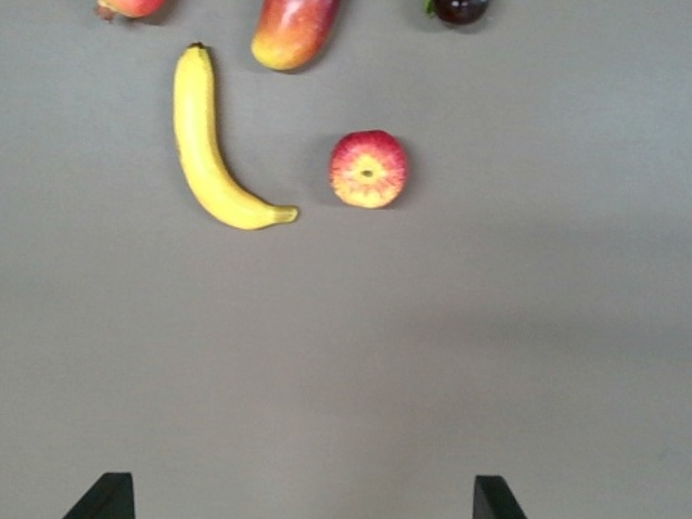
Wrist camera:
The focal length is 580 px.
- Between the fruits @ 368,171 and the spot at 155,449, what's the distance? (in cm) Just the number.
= 41.3
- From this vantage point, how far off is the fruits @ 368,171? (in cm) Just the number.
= 53.3
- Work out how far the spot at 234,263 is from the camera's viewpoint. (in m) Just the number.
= 0.619
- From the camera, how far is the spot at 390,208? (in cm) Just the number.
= 60.0
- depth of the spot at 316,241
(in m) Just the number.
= 0.610
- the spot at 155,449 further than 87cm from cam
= Nope
